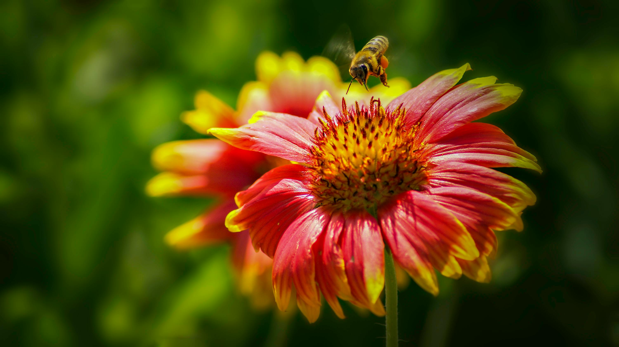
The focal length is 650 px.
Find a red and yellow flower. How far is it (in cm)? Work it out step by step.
Position in the image: (380, 190)
Endpoints: (232, 230), (529, 153)
Apparent span = sqrt((529 - 232)^2 + (230 - 153)^2) = 307 px
Real span: about 5.8 cm
Distance = focal length * real span / apparent span = 650 * 5.8 / 307 = 12.3 cm
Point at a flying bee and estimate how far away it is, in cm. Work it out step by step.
Position in the image: (361, 59)
Endpoints: (329, 41), (386, 72)
Apparent span = sqrt((386 - 329)^2 + (72 - 41)^2) = 65 px
Real span: about 1.4 cm
Distance = focal length * real span / apparent span = 650 * 1.4 / 65 = 14.0 cm
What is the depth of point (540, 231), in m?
0.20
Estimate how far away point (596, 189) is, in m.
0.20
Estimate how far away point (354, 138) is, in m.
0.13
